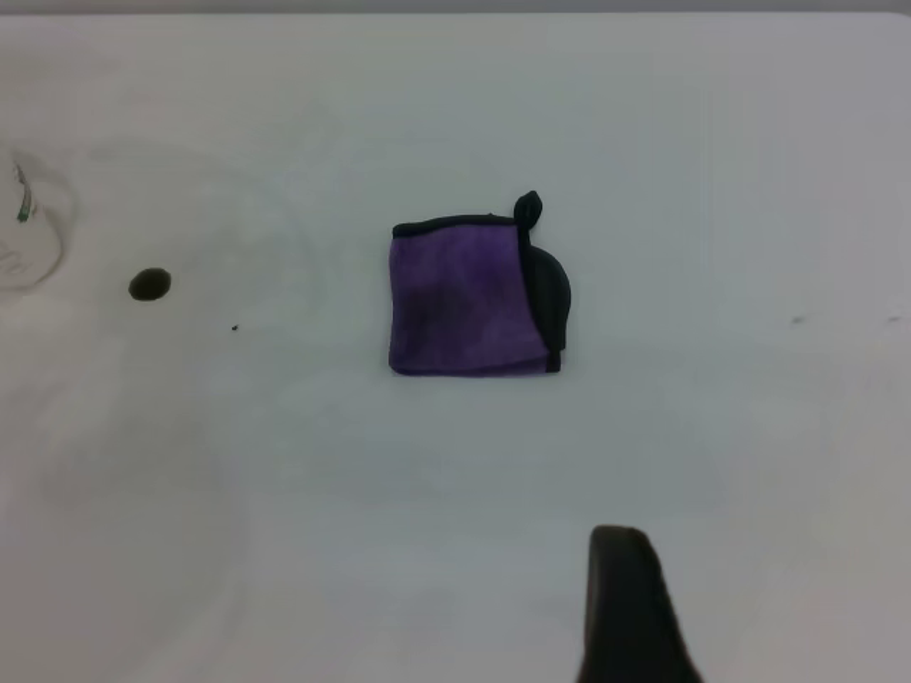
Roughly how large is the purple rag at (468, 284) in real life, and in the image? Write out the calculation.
Actual size ≈ 12.0 cm
Endpoints: (392, 284), (568, 284)
Size in pixels = 568 - 392 = 176 px
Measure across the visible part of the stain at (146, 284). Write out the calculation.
Actual size ≈ 2.8 cm
Endpoints: (130, 284), (170, 284)
Size in pixels = 170 - 130 = 40 px
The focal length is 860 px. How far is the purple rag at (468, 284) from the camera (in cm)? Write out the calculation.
Depth = focal length · actual size / size in pixels = 860 · 12.0 / 176 = 58.6 cm
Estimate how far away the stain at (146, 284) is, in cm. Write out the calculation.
Depth = focal length · actual size / size in pixels = 860 · 2.8 / 40 = 60.2 cm
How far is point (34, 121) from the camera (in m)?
0.704
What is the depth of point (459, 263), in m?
0.591
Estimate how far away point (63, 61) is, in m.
0.744
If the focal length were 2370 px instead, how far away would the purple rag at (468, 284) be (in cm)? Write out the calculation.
Depth = focal length · actual size / size in pixels = 2370 · 12.0 / 176 = 161.6 cm
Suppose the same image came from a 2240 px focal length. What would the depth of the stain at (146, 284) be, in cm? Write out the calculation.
Depth = focal length · actual size / size in pixels = 2240 · 2.8 / 40 = 156.8 cm
